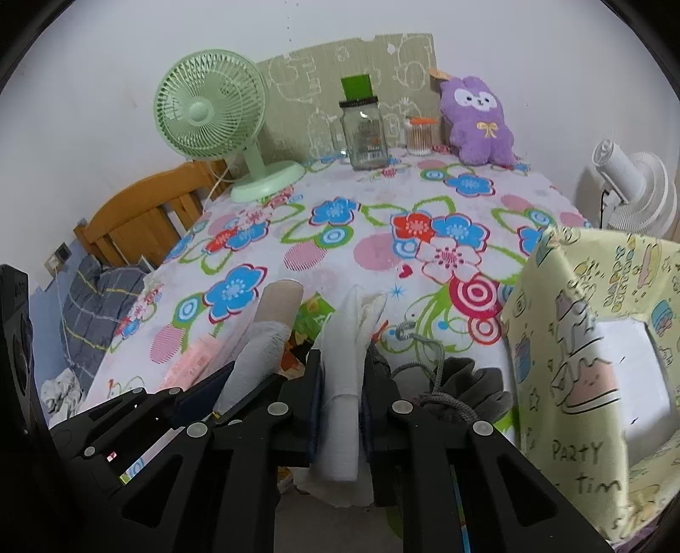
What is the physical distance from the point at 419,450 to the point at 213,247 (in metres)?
0.403

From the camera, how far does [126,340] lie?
0.276 meters

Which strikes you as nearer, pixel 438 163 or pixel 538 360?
pixel 538 360

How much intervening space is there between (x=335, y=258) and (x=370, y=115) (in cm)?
29.0

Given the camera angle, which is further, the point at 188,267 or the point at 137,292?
the point at 137,292

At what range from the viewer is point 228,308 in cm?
26.9

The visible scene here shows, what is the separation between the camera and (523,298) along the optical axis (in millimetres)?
134

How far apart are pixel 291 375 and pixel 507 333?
0.158 metres

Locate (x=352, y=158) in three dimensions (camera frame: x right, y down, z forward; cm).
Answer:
(2.8, -24.7, 44.3)

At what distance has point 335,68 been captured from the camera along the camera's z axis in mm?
410

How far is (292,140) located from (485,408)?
2.081 ft

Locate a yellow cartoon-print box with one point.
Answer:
(590,340)

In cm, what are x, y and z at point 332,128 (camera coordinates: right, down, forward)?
(-1.2, -37.4, 51.9)

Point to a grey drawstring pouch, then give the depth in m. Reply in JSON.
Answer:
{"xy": [459, 387], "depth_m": 0.130}

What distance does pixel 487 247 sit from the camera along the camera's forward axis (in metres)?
0.245

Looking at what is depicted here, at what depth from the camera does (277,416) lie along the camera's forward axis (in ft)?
0.240

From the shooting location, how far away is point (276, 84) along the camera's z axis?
443 mm

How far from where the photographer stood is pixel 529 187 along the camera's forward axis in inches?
12.48

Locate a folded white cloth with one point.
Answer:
(355, 323)

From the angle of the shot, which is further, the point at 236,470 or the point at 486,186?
the point at 486,186
